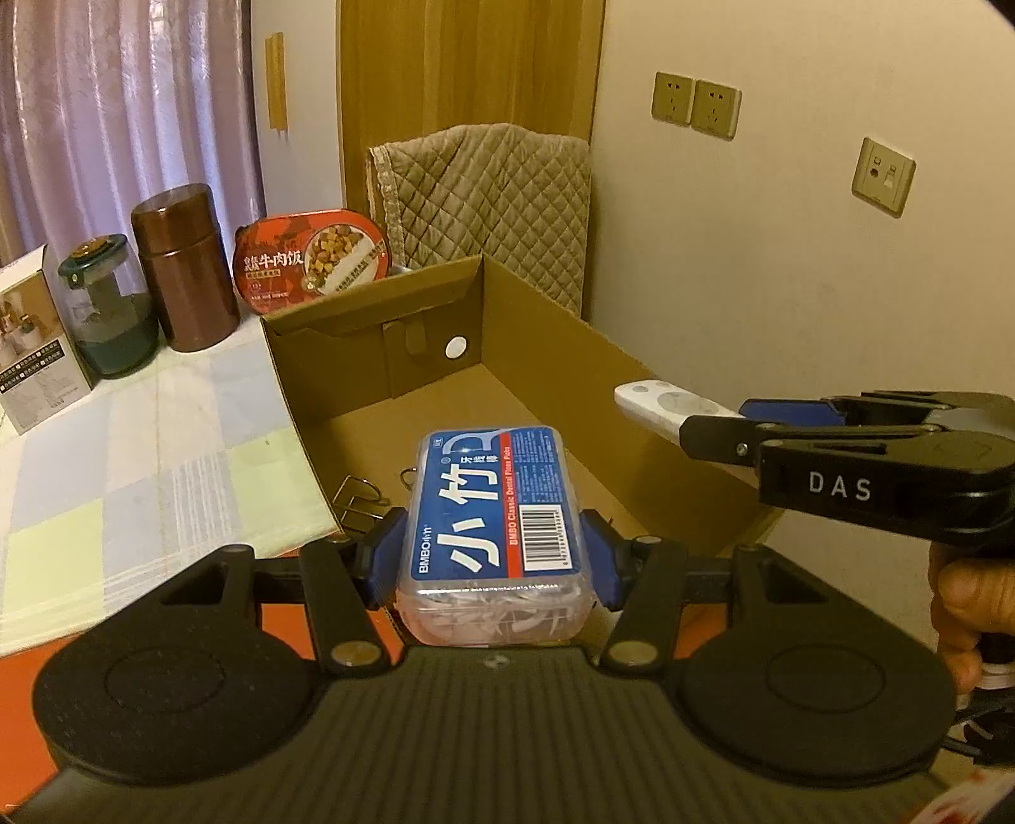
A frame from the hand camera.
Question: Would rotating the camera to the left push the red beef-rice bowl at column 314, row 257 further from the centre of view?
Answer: no

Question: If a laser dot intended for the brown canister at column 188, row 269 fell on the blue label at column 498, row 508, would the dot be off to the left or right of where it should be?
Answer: right

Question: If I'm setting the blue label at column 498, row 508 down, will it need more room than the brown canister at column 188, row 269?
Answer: no

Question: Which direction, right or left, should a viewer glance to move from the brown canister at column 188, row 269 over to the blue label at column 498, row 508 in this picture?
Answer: right

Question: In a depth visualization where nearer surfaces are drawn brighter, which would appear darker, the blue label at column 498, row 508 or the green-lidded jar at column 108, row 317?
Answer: the green-lidded jar

